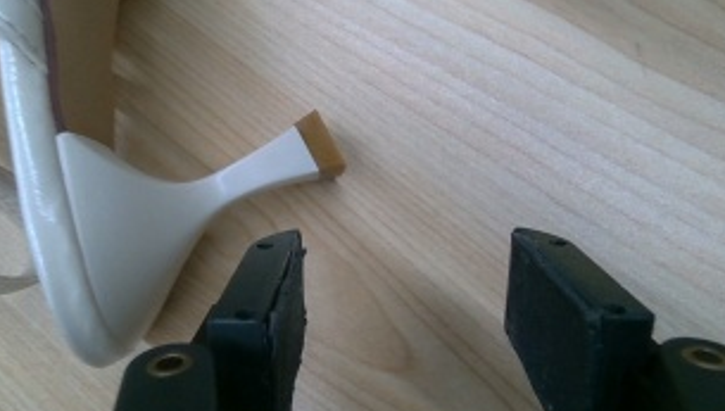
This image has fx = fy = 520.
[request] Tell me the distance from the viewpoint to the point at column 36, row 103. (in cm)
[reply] About 9.6 cm
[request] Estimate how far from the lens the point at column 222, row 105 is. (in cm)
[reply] About 14.9 cm
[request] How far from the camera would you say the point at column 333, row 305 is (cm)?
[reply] About 13.2 cm
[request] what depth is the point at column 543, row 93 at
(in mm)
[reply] About 140 mm
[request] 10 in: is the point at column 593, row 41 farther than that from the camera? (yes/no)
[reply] No
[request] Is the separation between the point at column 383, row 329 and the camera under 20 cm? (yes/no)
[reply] Yes
